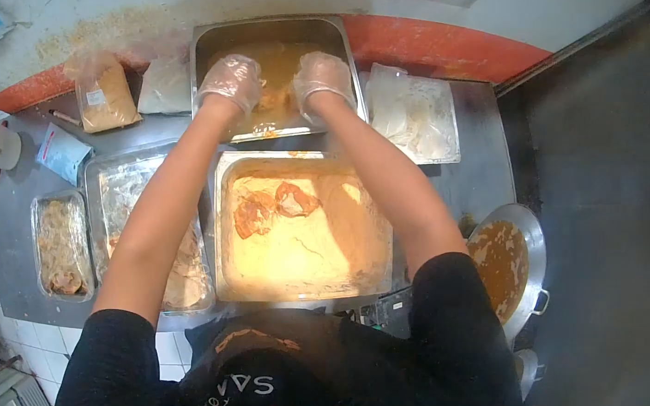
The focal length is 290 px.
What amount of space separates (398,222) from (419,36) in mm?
586

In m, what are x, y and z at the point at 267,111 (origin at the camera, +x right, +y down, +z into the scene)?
(-0.113, -0.183, 0.540)

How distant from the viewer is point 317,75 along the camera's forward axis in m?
0.439

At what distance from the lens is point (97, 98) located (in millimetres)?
444

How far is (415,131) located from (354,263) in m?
0.501

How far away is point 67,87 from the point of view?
46.7cm

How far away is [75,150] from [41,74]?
232mm

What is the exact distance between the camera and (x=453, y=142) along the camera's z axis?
814 mm

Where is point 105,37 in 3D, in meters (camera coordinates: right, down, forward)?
(-0.433, -0.328, 0.368)

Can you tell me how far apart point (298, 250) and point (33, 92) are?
0.834 metres

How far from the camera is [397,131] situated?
84.2cm

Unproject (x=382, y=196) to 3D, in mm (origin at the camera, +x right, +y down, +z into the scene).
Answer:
(78, -8, 381)

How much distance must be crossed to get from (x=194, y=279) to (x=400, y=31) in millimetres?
794

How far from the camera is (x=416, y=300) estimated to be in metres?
0.348

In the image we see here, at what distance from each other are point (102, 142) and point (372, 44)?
74.7 centimetres

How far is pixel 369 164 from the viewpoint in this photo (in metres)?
0.391

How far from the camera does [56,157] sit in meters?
0.448

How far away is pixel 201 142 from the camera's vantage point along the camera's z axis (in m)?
0.364
